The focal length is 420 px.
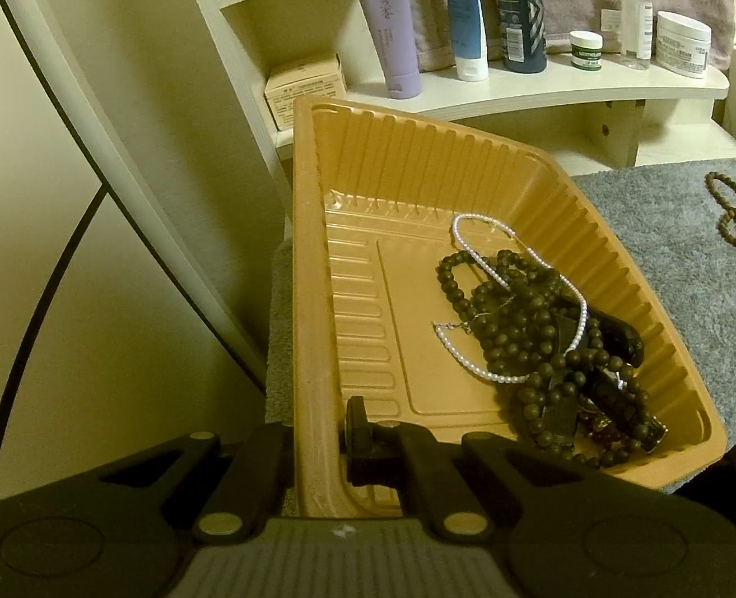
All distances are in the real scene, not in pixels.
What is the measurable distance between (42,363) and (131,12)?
0.965ft

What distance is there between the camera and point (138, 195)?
1.164 feet

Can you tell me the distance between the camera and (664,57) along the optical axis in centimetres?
29.1

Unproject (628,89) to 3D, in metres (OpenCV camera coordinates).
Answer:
(0.225, -0.178, 0.277)

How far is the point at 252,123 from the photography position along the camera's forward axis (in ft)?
0.913

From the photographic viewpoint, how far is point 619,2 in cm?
27.6

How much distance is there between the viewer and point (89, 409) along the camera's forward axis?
0.853 ft

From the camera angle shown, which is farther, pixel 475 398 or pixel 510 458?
pixel 475 398

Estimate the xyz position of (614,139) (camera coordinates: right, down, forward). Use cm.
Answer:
(25.0, -16.1, 35.0)

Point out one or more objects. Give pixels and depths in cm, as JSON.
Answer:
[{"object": "orange tray", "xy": [310, 283], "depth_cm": 14.2}]

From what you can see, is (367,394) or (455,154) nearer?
(367,394)

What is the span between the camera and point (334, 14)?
299 mm

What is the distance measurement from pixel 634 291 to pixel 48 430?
1.230 ft

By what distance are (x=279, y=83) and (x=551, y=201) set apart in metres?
0.223

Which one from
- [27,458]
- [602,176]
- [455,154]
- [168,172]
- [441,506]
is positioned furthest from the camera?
[168,172]

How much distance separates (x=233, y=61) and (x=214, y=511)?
276 mm

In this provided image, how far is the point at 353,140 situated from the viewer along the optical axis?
0.267 metres

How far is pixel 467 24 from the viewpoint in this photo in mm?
273
